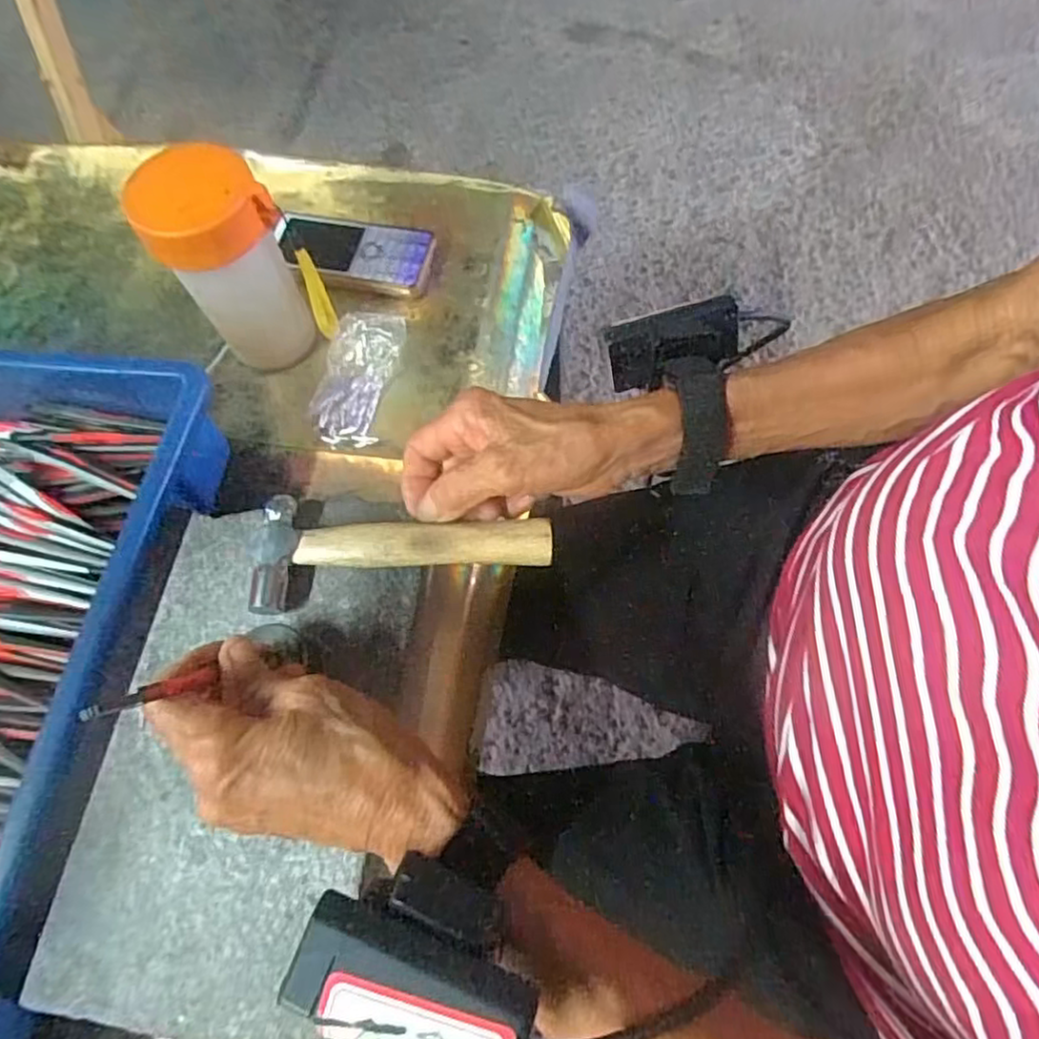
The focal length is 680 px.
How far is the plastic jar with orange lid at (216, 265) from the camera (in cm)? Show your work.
Opposite edges: (154, 153), (308, 355)
Real size across the view ≈ 15.9 cm
Size in the image = √((308 - 154)² + (355 - 153)²) = 254 px
Depth = focal length × real size / size in the image = 680 × 15.9 / 254 = 42.6 cm
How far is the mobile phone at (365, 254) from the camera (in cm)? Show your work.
Opposite edges: (279, 246), (431, 265)
Real size across the view ≈ 11.4 cm
Size in the image = √((431 - 279)² + (265 - 246)²) = 153 px
Depth = focal length × real size / size in the image = 680 × 11.4 / 153 = 50.7 cm
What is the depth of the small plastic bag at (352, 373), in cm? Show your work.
Opposite edges: (375, 312), (337, 448)
Real size across the view ≈ 9.6 cm
Size in the image = √((375 - 337)² + (448 - 312)²) = 141 px
Depth = focal length × real size / size in the image = 680 × 9.6 / 141 = 46.3 cm
